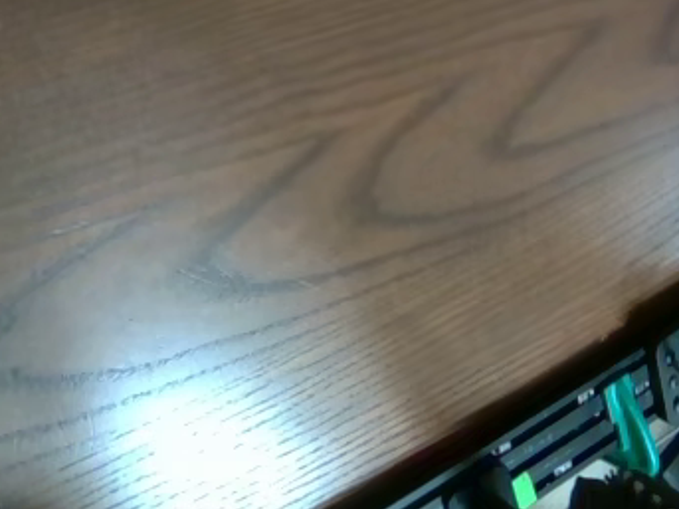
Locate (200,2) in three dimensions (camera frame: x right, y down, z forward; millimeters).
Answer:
(-66, -118, 302)

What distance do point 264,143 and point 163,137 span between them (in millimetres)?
51

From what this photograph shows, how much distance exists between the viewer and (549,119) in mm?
404

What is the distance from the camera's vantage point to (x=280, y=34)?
321mm

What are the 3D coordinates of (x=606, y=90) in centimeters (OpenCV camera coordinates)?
(16.6, -10.3, 42.1)

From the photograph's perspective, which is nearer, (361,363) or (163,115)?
(163,115)

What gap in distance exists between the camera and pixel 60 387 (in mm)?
296

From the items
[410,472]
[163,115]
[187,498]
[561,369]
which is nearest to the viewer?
[163,115]

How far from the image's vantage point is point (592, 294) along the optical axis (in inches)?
17.44

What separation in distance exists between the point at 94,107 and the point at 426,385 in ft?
0.799

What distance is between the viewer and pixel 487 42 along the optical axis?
0.376 m

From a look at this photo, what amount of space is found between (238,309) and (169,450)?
8.2 cm

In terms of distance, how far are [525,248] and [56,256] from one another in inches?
10.81

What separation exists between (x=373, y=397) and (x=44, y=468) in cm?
18.2

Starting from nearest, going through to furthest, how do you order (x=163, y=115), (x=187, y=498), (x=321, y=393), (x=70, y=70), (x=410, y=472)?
(x=70, y=70)
(x=163, y=115)
(x=187, y=498)
(x=321, y=393)
(x=410, y=472)

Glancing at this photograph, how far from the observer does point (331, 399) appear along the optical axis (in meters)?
0.364

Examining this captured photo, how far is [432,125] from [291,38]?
3.71 inches

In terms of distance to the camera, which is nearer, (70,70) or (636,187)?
(70,70)

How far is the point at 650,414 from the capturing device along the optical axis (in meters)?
0.463

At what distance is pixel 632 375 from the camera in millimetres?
441

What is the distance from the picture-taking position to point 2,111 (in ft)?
0.885

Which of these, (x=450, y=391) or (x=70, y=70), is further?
(x=450, y=391)

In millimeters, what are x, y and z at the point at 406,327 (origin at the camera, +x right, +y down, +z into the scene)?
(38, 43, 380)
